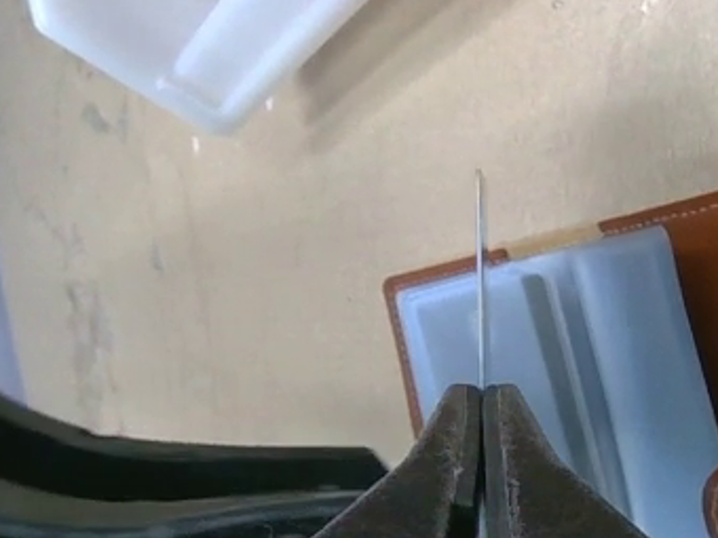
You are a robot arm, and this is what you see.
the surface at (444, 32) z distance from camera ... 26.0 cm
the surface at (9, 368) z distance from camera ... 80.0 cm
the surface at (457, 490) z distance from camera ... 9.6 cm
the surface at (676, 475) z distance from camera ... 17.8 cm
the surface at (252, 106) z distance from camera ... 30.3 cm
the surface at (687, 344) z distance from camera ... 17.6 cm
